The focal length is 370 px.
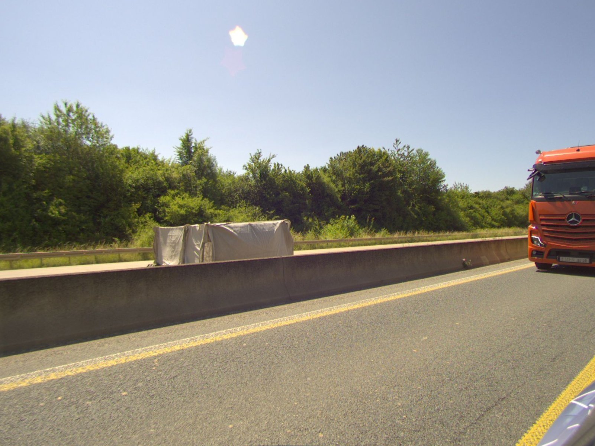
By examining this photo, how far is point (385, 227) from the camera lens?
45.6 meters

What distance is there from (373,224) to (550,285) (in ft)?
128

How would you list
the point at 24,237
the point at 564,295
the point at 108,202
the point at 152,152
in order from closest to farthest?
the point at 564,295 < the point at 24,237 < the point at 108,202 < the point at 152,152

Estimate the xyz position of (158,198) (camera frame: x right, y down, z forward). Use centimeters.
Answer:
(-1095, -186, 2884)

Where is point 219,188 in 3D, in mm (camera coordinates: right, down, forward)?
(-7591, -3186, 35586)

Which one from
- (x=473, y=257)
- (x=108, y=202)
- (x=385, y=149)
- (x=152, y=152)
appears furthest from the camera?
(x=385, y=149)

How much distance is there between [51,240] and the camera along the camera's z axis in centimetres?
2321

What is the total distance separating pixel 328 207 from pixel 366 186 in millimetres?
7026

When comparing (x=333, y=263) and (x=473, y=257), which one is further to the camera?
(x=473, y=257)

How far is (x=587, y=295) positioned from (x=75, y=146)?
3401 centimetres

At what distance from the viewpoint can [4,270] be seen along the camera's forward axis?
18.1m

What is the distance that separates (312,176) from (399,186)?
15323 millimetres

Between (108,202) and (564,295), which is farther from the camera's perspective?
(108,202)

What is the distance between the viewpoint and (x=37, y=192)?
78.4 ft

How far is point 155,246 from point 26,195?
41.1ft

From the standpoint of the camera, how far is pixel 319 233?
131 ft

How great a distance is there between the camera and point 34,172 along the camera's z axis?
80.2 feet

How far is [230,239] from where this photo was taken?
9.16m

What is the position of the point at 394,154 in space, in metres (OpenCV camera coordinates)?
(15.77, -10.77, 60.63)

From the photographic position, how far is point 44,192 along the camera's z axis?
24.2m

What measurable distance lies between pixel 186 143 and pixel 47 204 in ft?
45.8

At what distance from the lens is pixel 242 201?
3590 cm
